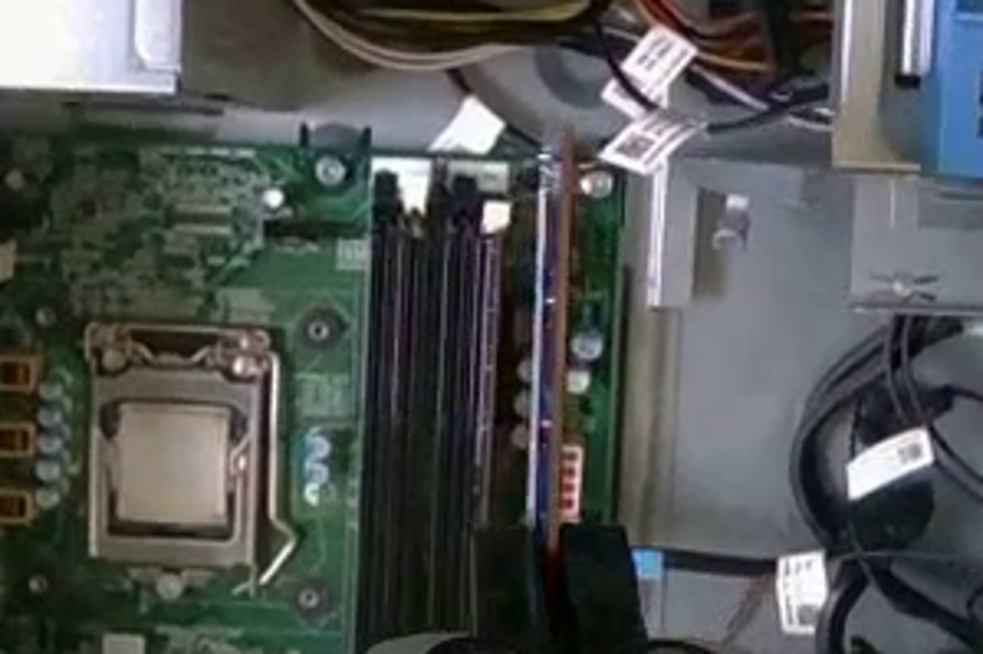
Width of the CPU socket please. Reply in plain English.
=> roughly 2.0 inches
